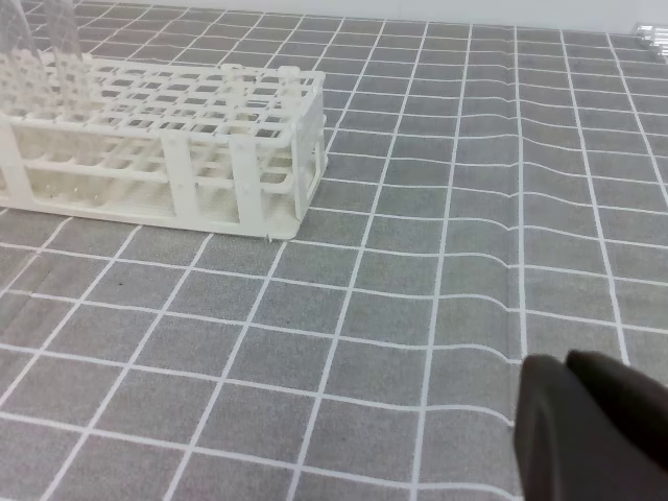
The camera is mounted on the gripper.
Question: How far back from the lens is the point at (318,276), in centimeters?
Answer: 36.0 cm.

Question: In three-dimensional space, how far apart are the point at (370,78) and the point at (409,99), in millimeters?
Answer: 58 mm.

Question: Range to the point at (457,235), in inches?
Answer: 15.4 in.

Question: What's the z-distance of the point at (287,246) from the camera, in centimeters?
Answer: 38.3 cm.

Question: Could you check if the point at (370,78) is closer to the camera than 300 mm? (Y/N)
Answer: N.

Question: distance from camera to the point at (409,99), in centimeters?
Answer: 55.5 cm.

